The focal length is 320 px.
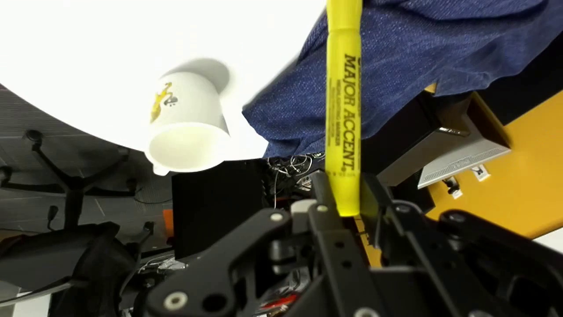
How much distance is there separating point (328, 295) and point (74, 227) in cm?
151.6

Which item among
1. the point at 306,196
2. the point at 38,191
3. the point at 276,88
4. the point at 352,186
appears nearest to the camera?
the point at 352,186

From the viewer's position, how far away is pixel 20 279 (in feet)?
4.66

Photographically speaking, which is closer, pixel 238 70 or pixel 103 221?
pixel 238 70

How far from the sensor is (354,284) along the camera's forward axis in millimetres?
79

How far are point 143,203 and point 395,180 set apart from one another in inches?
64.48

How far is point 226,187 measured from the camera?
185.3cm

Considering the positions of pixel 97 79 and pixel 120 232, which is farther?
pixel 120 232

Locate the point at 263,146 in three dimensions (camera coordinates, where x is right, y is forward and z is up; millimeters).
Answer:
(-35, 556, 22)

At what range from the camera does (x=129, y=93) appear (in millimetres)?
388

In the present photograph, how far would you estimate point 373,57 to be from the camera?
390 mm

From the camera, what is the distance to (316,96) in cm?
42.1

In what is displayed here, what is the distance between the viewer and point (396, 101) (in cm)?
52.2

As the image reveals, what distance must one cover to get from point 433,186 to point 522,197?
0.56 meters

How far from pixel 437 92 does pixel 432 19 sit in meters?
0.47

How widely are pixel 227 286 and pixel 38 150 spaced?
5.631 ft

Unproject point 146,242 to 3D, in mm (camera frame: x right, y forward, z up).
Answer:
(-1174, 2760, -716)

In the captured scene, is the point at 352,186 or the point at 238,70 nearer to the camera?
the point at 352,186

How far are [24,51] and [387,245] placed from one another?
1.226 ft

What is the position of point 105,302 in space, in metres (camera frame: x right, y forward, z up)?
(-0.764, 1.381, -0.614)

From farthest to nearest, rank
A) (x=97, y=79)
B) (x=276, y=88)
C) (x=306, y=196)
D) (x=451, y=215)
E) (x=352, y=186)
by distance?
(x=306, y=196) > (x=276, y=88) > (x=97, y=79) > (x=352, y=186) > (x=451, y=215)

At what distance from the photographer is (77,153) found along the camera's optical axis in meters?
1.61

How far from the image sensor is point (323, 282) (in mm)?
87
